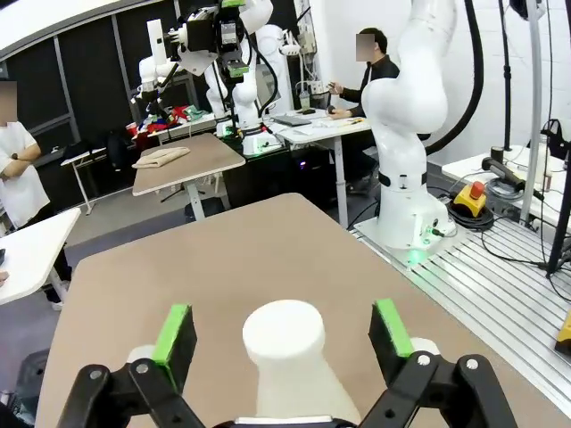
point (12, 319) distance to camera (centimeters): 188
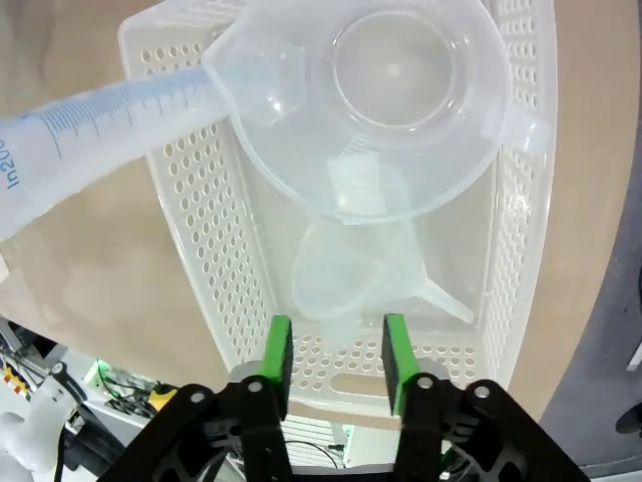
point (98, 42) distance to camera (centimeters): 24
